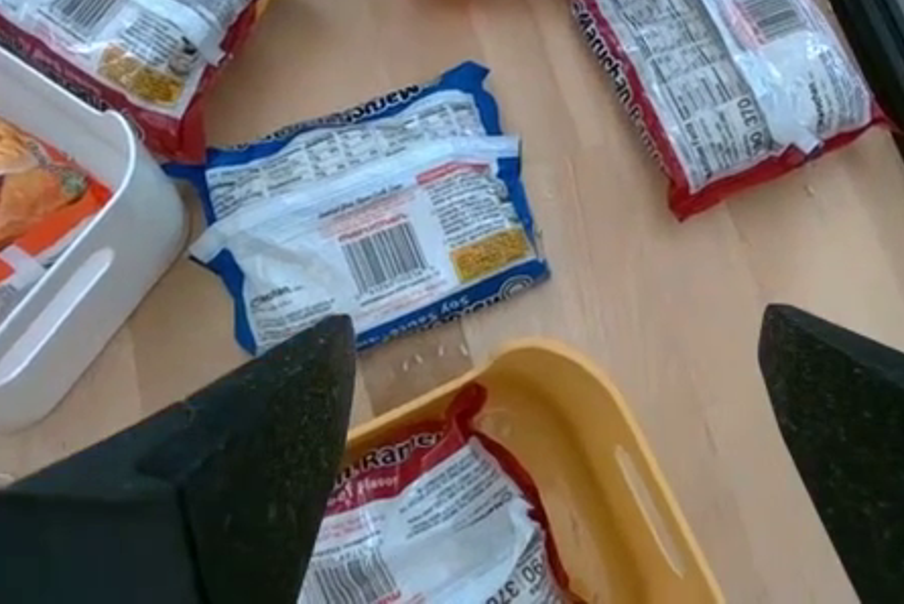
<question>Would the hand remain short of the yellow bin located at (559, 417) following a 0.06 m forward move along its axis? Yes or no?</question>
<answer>yes</answer>
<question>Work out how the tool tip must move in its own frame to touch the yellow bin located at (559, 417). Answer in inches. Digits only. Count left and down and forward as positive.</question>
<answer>(-0.7, 4.4, 5.3)</answer>
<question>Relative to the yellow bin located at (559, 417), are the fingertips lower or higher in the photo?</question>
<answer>higher</answer>
